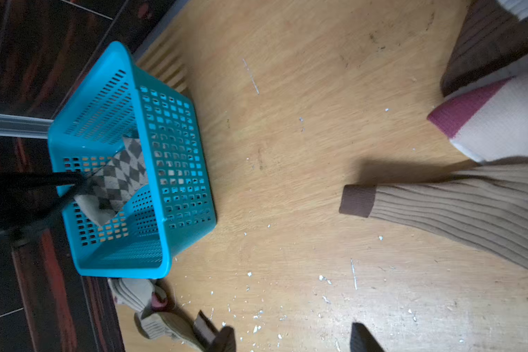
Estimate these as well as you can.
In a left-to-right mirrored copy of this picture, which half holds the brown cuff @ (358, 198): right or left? Left
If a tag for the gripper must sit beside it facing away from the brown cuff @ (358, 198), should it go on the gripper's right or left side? Left
